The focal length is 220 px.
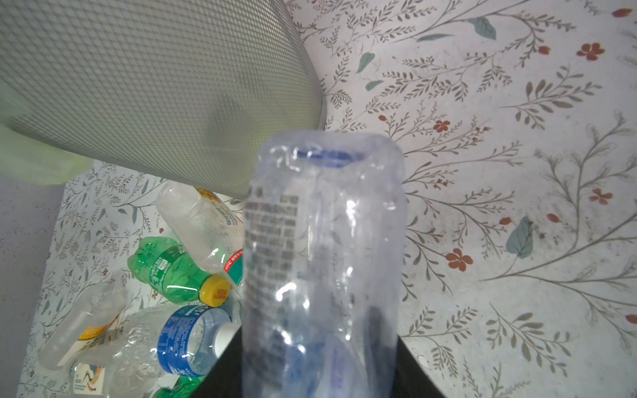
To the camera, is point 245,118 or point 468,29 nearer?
point 245,118

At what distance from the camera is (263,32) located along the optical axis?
17.4 cm

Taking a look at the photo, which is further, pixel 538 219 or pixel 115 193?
pixel 115 193

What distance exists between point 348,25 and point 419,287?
33.8 cm

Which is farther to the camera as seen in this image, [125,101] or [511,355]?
[511,355]

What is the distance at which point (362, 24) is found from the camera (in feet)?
1.036

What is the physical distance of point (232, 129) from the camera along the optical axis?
19.5 cm

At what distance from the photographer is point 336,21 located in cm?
33.9

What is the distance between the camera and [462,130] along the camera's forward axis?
22.5 cm

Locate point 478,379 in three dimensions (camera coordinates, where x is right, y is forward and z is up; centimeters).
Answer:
(12.7, 17.3, -13.6)

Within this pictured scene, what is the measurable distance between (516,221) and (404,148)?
116mm

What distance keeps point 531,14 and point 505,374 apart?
314mm

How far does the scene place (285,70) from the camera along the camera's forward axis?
207 mm

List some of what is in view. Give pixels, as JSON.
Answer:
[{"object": "clear bottle", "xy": [320, 262]}]

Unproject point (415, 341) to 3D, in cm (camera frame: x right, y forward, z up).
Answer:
(8.8, 19.7, -12.3)

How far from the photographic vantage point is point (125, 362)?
0.884 feet

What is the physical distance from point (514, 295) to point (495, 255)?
30 mm

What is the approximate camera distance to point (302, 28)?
14.48 inches
